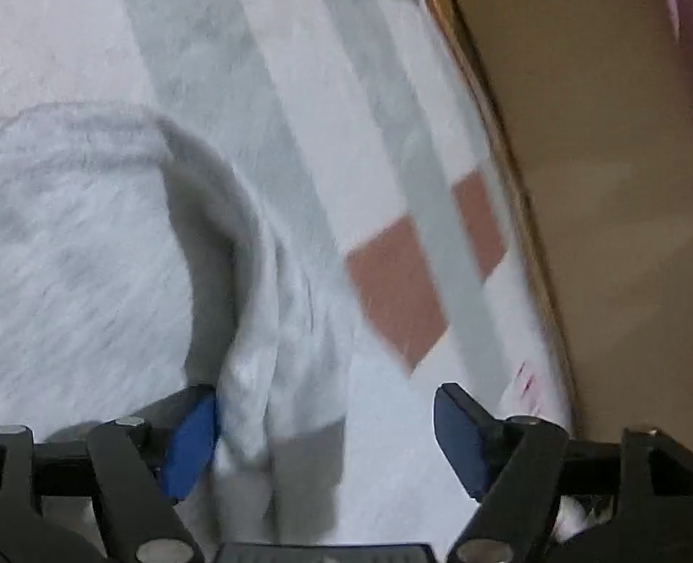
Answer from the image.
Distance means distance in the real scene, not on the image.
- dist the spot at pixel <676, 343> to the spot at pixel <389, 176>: 35 cm
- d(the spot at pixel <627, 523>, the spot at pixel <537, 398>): 37 cm
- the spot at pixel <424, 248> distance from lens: 30 cm
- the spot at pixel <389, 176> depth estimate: 28 cm
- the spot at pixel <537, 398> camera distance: 41 cm
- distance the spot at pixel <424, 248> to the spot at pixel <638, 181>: 26 cm
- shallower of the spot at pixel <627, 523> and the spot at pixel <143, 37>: the spot at pixel <627, 523>
